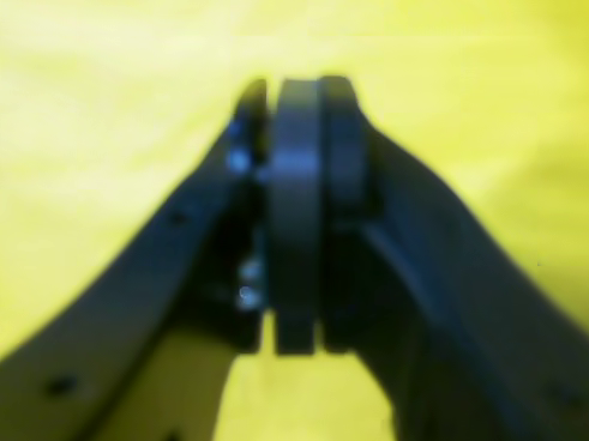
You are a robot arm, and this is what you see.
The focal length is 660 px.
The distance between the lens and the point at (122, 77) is 8.1 inches.
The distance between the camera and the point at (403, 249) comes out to 3.1 inches.
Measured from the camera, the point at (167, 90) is 7.9 inches away.
